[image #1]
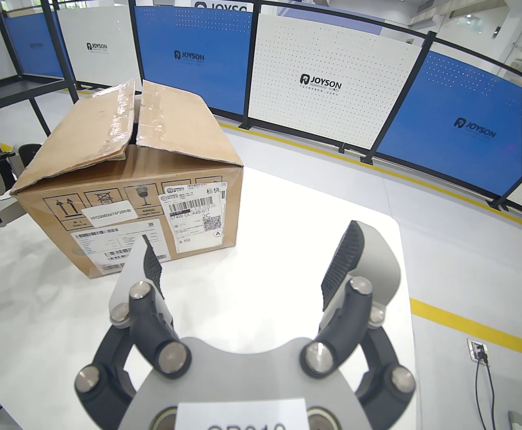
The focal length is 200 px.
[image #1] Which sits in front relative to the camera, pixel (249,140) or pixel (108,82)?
pixel (249,140)
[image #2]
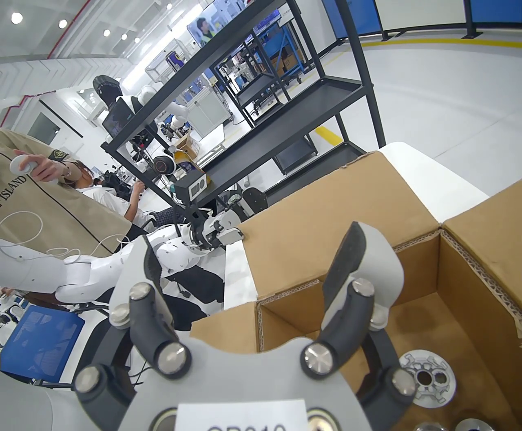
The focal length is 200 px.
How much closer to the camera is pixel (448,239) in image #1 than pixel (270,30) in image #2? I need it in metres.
1.13
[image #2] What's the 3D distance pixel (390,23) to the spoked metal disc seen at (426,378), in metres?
3.69
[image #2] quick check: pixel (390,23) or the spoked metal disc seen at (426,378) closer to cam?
spoked metal disc seen at (426,378)
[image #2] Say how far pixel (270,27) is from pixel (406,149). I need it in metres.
3.18
